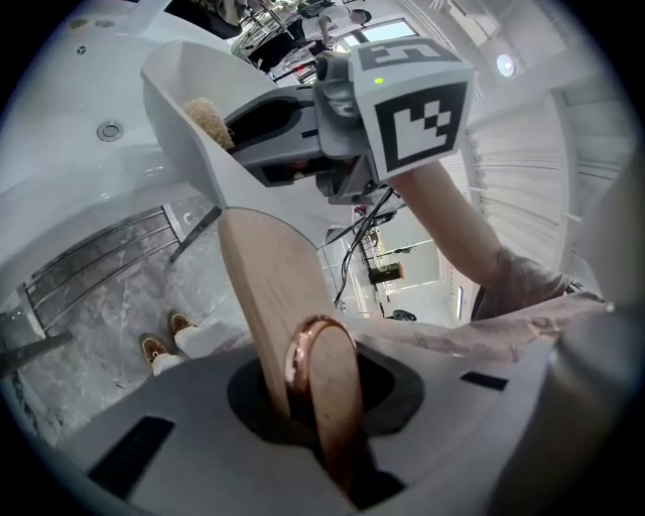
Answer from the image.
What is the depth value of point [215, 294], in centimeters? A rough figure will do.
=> 82 centimeters
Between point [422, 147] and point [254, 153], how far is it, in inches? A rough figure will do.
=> 4 inches
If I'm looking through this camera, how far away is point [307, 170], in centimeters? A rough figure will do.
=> 10 centimeters
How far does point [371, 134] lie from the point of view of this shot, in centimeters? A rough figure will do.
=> 6 centimeters
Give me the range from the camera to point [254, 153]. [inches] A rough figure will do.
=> 3 inches
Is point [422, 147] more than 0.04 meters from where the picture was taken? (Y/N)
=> Y
